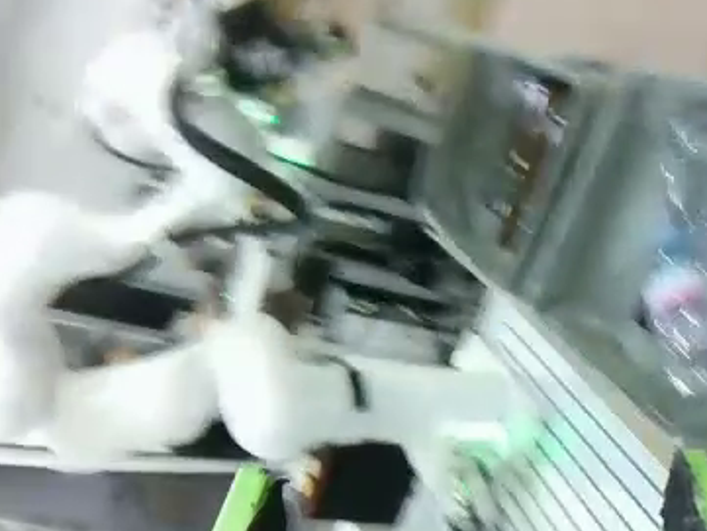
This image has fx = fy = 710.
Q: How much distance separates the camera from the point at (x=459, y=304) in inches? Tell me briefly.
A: About 103.7 inches from the camera.
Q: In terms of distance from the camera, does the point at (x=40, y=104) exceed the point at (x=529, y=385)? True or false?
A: True
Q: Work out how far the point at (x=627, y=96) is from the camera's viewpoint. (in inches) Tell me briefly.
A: 20.6 inches from the camera.
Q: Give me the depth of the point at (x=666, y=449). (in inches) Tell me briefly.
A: Depth: 20.2 inches.
